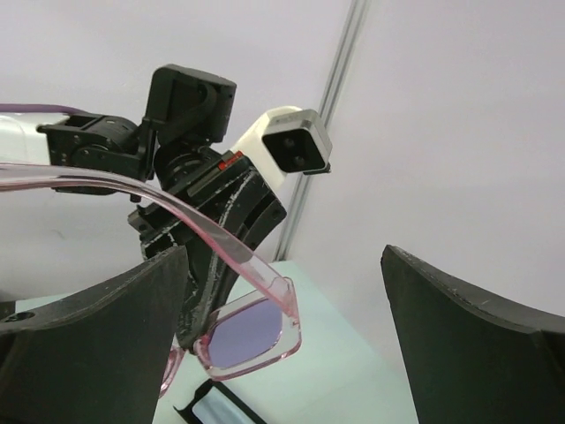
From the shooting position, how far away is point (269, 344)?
168 millimetres

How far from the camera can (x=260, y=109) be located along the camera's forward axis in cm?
83.0

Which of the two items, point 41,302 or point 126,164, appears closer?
point 126,164

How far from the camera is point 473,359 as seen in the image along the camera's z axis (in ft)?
0.252

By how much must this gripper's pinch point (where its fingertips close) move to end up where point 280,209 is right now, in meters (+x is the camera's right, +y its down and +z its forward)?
(-0.004, -0.020, 0.127)

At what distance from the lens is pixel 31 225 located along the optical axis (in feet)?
2.267

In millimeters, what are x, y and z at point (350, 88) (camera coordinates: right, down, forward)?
(158, -310, 853)

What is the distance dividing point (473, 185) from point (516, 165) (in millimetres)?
78

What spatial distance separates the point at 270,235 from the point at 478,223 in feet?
1.927

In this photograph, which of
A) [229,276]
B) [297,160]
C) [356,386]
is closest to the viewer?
[229,276]

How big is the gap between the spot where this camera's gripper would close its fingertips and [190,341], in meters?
0.090

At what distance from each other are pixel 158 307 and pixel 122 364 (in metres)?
0.026

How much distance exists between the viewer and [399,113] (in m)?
0.744

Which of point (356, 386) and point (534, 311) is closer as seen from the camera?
point (534, 311)

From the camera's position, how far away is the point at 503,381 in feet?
0.219

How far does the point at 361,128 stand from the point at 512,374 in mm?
815

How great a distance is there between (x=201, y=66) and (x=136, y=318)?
27.80 inches

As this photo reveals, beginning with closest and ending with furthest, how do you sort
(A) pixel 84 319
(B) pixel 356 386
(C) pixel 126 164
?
(A) pixel 84 319 → (C) pixel 126 164 → (B) pixel 356 386

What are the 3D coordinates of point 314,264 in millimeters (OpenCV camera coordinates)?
(82, 146, 998)

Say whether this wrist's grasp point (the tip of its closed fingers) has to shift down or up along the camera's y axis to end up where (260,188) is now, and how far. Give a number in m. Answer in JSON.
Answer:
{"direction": "up", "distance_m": 0.036}

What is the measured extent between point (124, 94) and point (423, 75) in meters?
0.591

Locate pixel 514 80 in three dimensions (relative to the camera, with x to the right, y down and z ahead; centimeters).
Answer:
(37.6, -21.9, 56.3)

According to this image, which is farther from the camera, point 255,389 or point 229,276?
point 255,389

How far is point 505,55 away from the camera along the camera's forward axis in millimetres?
570

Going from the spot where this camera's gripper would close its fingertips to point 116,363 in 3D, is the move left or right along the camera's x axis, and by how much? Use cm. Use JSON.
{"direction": "left", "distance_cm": 4.3}

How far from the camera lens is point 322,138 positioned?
26.4cm

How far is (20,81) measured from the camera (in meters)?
0.570
